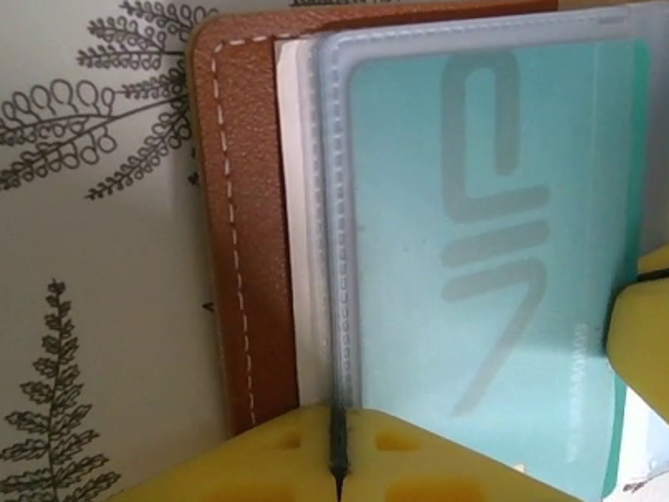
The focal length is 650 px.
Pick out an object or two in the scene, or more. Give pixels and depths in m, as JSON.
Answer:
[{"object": "teal card", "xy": [502, 270], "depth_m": 0.099}, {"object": "card holder", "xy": [254, 221], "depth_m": 0.080}]

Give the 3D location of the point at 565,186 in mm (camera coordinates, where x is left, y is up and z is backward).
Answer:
(-36, 10, -102)

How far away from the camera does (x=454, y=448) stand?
0.079 meters

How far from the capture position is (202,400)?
88 millimetres

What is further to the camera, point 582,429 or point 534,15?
point 582,429

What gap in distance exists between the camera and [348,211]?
0.270 feet

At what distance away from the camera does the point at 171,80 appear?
0.244 ft

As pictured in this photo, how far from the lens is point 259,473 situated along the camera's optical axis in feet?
0.243

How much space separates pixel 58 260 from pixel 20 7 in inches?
1.09

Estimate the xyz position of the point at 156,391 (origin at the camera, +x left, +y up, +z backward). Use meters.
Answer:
(0.023, -0.018, -0.084)

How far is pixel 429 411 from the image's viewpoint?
9.9cm

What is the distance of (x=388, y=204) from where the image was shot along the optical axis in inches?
3.33

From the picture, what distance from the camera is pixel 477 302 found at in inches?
3.85

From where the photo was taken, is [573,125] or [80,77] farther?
[573,125]

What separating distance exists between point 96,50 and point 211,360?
42mm

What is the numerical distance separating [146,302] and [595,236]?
0.074m

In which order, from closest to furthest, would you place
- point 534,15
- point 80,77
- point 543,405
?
1. point 80,77
2. point 534,15
3. point 543,405

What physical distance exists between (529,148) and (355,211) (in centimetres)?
3.1
